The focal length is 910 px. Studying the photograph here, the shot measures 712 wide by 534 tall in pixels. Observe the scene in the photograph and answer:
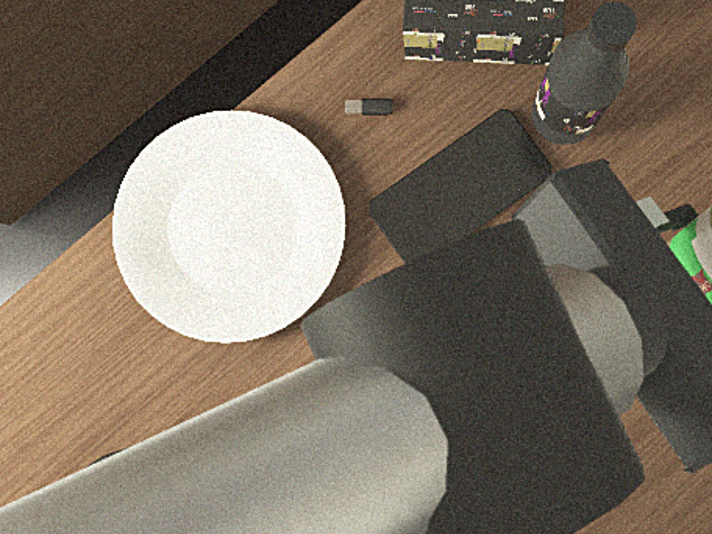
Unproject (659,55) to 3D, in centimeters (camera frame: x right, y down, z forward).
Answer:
(28.1, -19.6, 82.7)

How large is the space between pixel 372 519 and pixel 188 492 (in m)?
0.063

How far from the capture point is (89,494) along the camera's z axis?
0.988 ft

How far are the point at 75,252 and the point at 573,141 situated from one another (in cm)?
46.8

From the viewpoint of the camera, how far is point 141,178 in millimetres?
838

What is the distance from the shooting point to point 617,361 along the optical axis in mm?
376

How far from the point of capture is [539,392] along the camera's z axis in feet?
1.073

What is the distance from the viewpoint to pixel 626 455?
1.118ft

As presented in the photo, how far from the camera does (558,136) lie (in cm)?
80.2

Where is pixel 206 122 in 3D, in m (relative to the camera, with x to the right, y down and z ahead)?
(-0.135, -0.132, 0.836)

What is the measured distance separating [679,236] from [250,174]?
17.14 inches

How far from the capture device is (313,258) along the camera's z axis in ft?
2.702

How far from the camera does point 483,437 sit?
1.056ft
